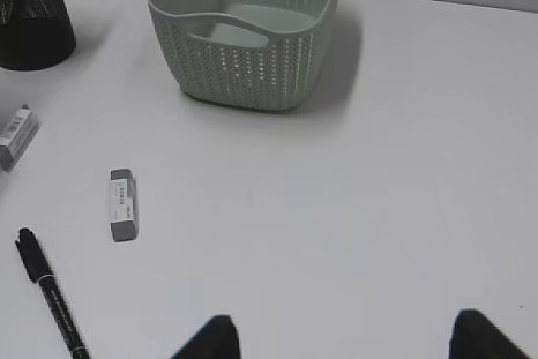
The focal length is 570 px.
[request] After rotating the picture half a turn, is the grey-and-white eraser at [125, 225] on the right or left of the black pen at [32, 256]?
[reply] left
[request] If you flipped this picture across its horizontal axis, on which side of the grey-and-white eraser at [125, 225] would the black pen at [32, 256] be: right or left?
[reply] left
